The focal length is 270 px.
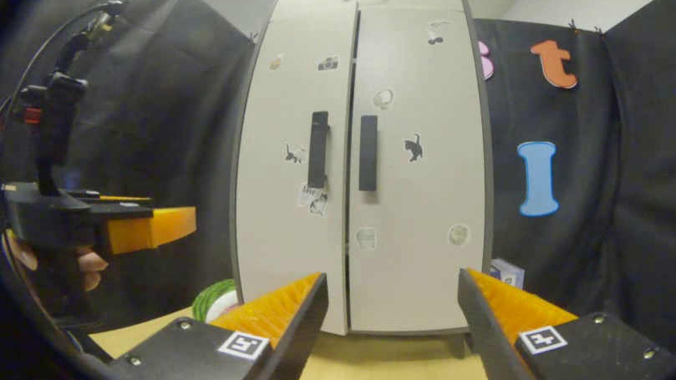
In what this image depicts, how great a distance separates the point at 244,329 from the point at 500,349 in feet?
0.321

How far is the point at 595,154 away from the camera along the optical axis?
2.193 ft

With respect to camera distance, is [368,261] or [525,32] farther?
[525,32]

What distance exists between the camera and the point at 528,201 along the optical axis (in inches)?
31.25

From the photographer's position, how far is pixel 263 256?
0.518 metres

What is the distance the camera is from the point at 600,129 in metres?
0.648

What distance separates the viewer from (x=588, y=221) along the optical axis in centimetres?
70.0

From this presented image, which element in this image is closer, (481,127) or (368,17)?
(481,127)

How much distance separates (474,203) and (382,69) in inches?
13.99

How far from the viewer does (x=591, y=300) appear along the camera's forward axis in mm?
705

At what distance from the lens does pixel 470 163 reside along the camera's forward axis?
445mm

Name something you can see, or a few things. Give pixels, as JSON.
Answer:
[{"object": "cabinet", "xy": [363, 158]}]

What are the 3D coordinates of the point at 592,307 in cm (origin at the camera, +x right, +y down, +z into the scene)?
(110.6, 68.9, 69.1)

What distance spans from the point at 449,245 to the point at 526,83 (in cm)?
84.9

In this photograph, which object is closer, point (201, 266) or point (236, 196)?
point (236, 196)

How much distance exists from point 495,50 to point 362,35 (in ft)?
2.301

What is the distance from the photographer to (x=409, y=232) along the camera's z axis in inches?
18.51

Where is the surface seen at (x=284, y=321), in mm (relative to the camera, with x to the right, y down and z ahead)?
(-26, 64, 103)
